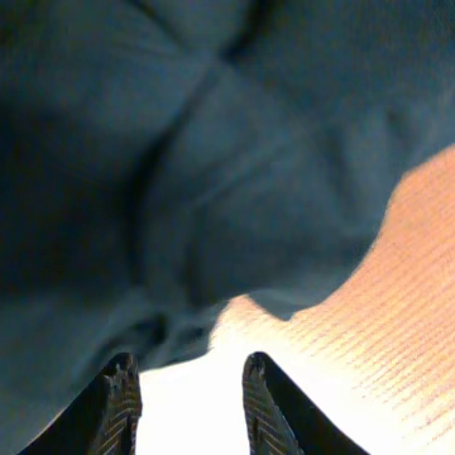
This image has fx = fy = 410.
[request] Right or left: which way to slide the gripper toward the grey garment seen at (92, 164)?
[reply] Left.
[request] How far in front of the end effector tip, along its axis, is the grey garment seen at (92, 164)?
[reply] Around 12.5cm.
